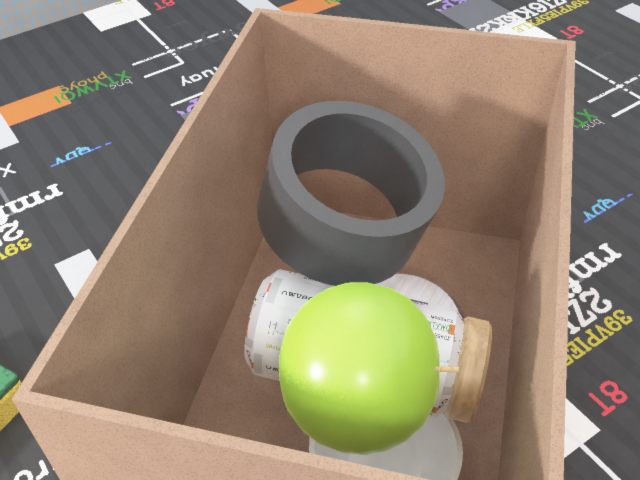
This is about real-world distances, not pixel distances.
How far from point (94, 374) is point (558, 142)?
26.3cm

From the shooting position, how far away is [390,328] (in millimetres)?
313

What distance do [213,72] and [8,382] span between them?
389mm

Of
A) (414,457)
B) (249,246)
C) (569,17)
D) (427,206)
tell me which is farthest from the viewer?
(569,17)

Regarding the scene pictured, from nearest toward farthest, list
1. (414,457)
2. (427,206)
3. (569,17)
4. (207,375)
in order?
1. (427,206)
2. (414,457)
3. (207,375)
4. (569,17)

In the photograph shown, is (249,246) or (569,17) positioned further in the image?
(569,17)

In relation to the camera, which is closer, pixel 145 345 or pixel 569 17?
pixel 145 345

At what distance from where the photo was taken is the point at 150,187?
0.358 m

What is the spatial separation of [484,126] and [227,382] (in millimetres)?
239

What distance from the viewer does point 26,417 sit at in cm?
28.5

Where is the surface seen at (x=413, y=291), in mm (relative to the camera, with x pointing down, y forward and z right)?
(33, 480, 61)

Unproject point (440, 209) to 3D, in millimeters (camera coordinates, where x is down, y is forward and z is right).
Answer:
(-23, 555, 91)

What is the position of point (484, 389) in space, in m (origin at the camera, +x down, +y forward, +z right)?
(0.095, 0.468, 0.104)

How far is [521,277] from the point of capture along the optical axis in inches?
19.30

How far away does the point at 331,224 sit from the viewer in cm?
36.8

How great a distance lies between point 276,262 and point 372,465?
0.177m

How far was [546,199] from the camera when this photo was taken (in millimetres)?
410

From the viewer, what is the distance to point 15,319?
521mm

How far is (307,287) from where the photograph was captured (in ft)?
1.316

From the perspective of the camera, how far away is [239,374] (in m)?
0.480

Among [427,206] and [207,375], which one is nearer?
[427,206]

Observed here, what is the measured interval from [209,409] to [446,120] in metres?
0.245

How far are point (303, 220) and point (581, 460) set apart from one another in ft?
0.731
